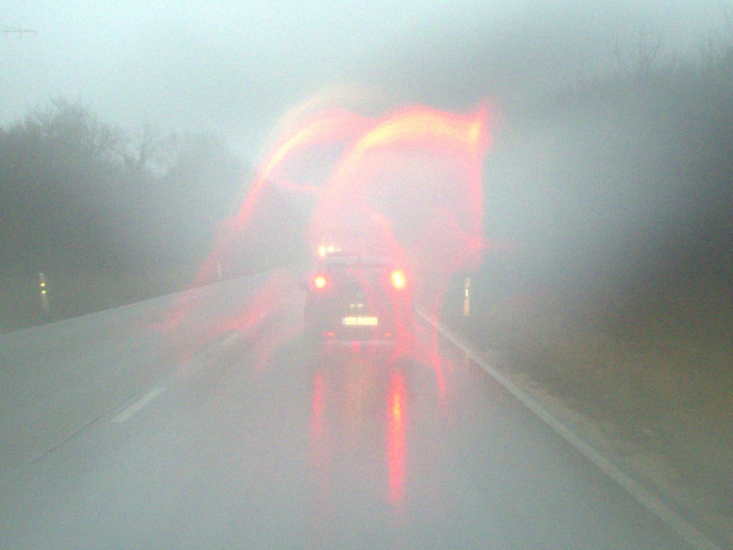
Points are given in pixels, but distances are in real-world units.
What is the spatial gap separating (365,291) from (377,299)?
23cm

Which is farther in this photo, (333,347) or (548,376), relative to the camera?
(333,347)

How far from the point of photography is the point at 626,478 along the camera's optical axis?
11.3 m

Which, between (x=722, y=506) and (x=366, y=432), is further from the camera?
(x=366, y=432)

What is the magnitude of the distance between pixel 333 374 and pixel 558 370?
4.05m

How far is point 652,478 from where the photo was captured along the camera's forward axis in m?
12.0

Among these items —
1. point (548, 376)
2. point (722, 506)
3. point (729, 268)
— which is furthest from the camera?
point (729, 268)

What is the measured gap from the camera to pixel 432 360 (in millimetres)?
24073

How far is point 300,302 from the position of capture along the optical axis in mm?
24137

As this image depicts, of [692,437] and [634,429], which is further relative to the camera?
[634,429]

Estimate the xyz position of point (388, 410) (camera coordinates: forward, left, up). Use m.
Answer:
(24.01, -0.32, -1.93)

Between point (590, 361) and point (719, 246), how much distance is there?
977cm

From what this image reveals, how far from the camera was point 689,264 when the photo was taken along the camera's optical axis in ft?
109

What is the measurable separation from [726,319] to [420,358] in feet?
27.7

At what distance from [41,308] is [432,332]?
14.7 m

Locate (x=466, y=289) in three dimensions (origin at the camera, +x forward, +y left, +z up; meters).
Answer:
(36.97, -2.21, -0.33)

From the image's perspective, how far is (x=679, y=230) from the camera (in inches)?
1319

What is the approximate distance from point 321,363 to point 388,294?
1369 millimetres

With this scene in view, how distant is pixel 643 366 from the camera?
69.9 feet

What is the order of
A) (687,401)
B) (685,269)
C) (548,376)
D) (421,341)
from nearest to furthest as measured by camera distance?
(687,401) < (548,376) < (421,341) < (685,269)

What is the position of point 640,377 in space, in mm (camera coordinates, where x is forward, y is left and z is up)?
(19923, -3259, -1208)

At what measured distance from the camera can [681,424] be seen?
14.0 m

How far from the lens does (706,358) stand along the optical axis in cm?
3085
